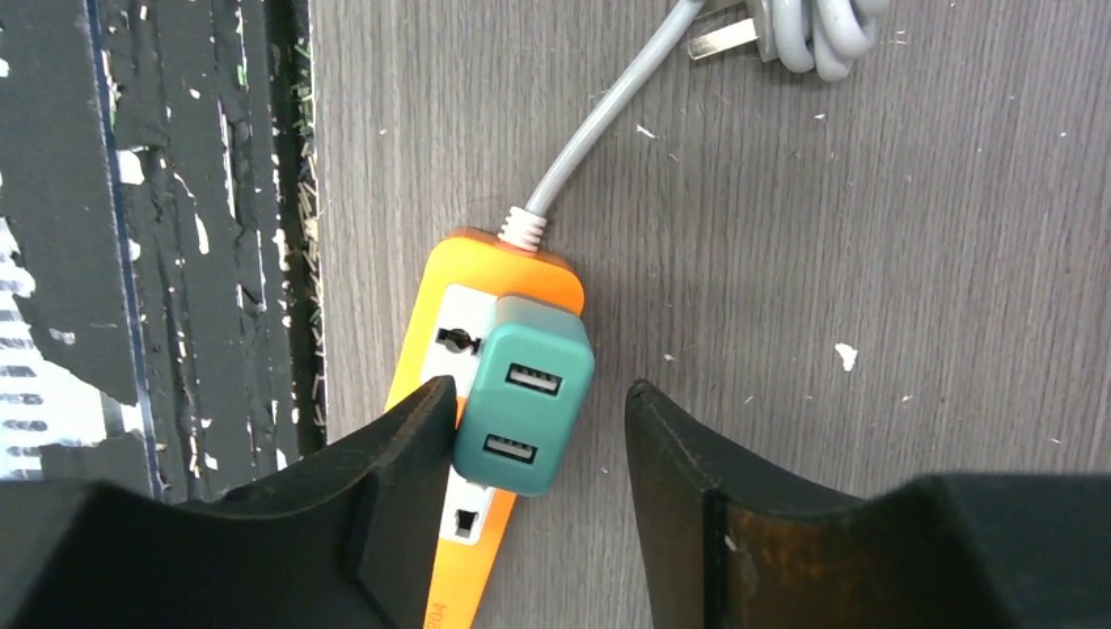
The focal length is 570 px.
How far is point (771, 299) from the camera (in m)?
0.198
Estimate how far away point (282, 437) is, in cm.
21.8
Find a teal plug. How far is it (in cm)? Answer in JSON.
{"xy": [533, 376], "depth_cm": 12.9}
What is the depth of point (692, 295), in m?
0.200
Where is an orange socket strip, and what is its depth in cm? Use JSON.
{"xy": [476, 262], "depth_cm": 16.8}
